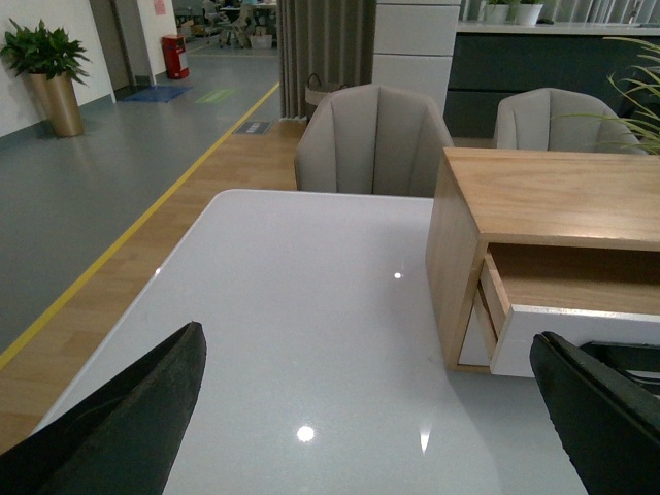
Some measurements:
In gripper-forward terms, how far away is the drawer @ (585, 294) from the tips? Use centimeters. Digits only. 28.6
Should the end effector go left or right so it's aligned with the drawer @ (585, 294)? right
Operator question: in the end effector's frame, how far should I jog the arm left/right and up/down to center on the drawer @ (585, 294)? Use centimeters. right 27.1, then down 19.3
